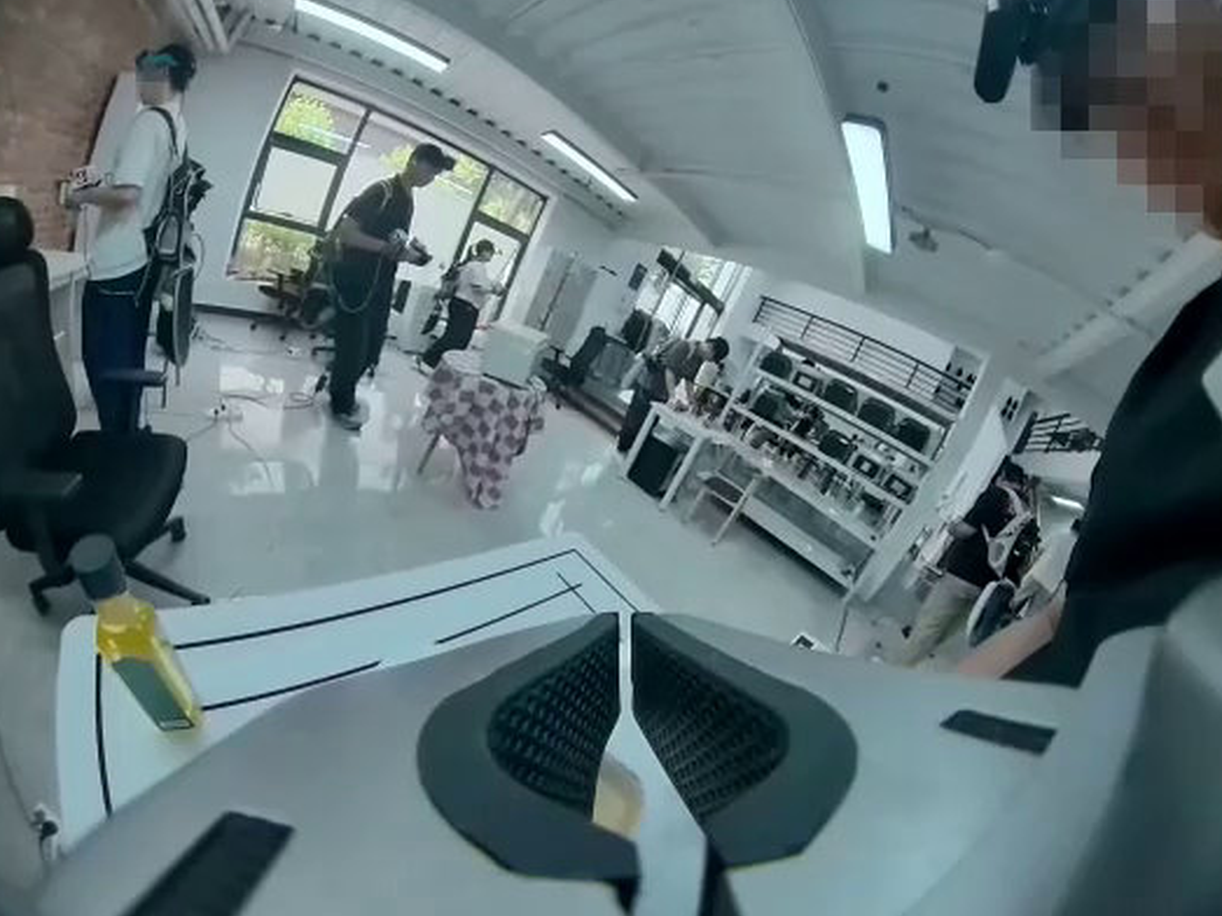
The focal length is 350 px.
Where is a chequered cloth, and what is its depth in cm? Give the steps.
Position in the image: (489, 417)
Edges: (427, 399), (523, 453)
Size in the image = √((523 - 427)² + (453 - 399)²) = 110 px
Actual size ≈ 61.3 cm
Depth = focal length · actual size / size in the image = 350 · 61.3 / 110 = 195.0 cm
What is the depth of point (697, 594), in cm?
226.4
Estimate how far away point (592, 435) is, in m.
4.219
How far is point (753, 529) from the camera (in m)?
3.745
